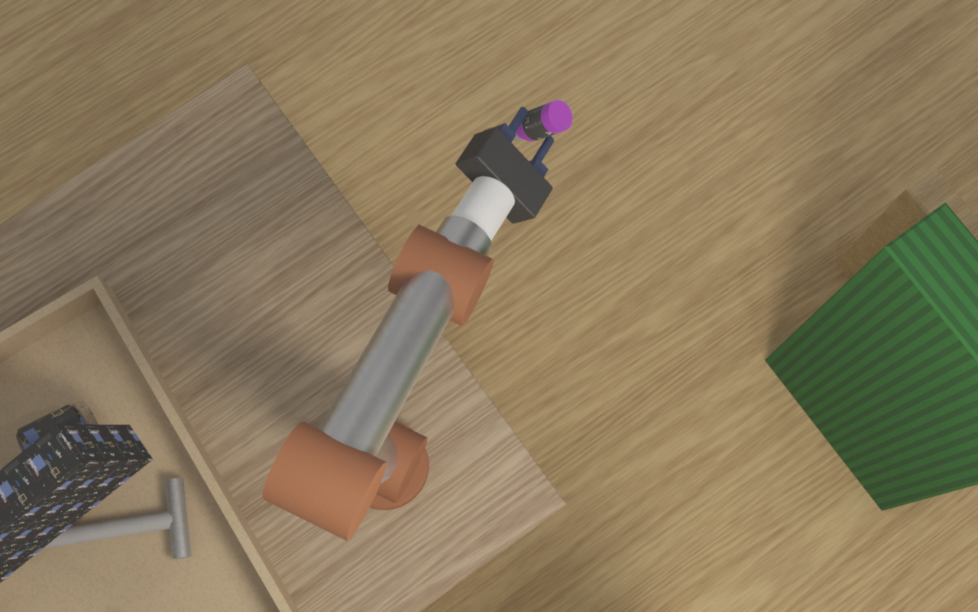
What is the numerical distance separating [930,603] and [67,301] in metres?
1.616

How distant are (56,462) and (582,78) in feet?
4.741

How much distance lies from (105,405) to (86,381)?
0.148 ft

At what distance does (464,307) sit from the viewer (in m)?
1.656

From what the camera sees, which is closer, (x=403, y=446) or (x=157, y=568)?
(x=403, y=446)

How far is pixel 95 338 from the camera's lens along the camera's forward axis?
195.5 centimetres

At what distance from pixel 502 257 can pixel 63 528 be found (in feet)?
3.548

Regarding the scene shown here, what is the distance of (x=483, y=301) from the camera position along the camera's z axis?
2596 mm

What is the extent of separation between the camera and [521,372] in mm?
2564

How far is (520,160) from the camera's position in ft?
5.808

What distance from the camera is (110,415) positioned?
1.929m

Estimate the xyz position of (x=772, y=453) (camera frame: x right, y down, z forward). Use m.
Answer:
(0.536, 0.277, 2.528)

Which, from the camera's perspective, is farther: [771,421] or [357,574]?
[771,421]

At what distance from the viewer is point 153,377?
186.9 centimetres

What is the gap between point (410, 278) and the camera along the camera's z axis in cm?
165.7

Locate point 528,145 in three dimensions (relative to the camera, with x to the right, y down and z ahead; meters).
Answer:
(0.078, -0.319, 2.668)

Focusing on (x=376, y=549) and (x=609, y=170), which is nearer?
(x=376, y=549)

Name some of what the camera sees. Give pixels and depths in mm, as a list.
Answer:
- hammer [140, 524]: 1869 mm
